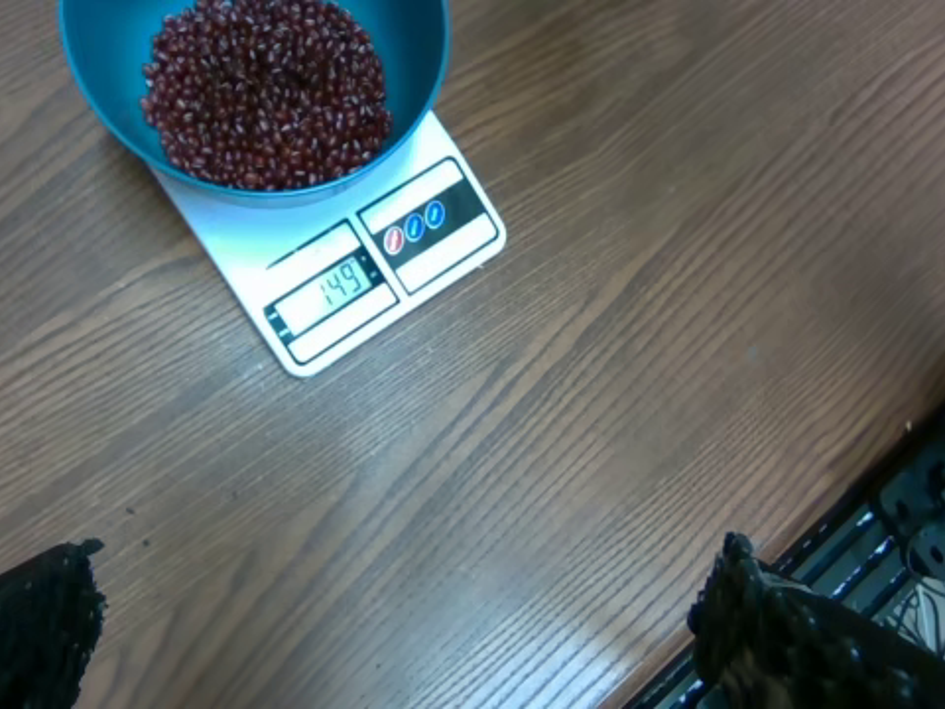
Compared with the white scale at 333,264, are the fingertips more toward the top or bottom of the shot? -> Bottom
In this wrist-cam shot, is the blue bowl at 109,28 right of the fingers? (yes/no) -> No
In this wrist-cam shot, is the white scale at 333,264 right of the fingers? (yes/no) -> No
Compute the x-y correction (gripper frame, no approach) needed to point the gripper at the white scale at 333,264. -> 4.3 cm left, 3.9 cm down
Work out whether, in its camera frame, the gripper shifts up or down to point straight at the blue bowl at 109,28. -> Up
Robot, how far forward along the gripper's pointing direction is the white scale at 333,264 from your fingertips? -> Roughly 27.2 cm
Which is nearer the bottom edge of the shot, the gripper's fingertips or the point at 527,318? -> The gripper's fingertips
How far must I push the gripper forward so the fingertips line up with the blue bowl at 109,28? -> Roughly 26.3 cm
